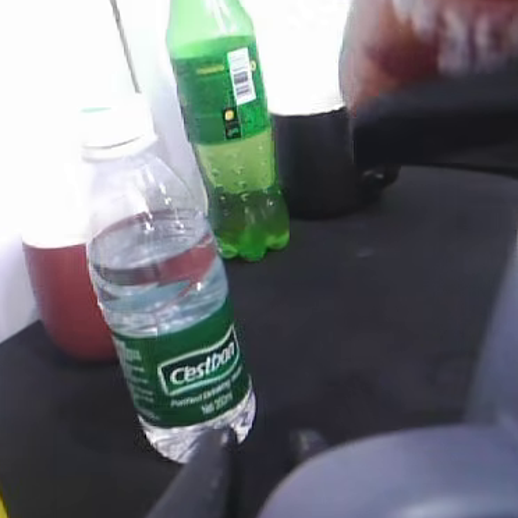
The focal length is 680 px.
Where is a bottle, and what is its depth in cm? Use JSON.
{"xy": [212, 48], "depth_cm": 43.0}
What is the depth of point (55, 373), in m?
0.41
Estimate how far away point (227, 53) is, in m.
0.43
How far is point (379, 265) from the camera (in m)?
0.45
